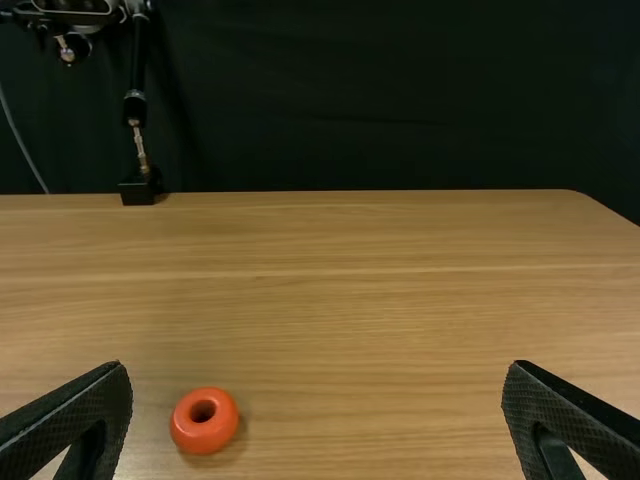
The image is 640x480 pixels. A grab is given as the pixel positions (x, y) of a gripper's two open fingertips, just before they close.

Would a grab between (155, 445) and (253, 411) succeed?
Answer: Yes

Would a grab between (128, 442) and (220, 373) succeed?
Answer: No

